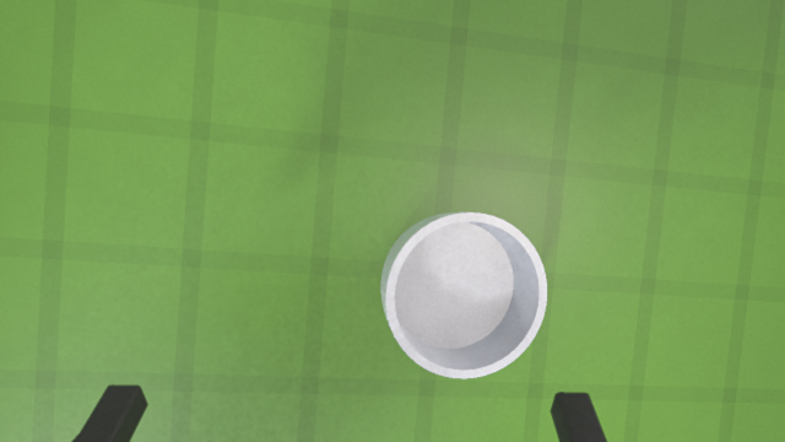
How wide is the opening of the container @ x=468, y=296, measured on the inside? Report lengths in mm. 50 millimeters
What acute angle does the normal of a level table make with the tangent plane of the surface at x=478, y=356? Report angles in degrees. 3°
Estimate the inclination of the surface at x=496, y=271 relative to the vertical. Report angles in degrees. 90°
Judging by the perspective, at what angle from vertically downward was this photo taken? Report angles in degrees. 10°
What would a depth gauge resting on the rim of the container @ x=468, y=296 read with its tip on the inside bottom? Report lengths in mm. 19 millimeters
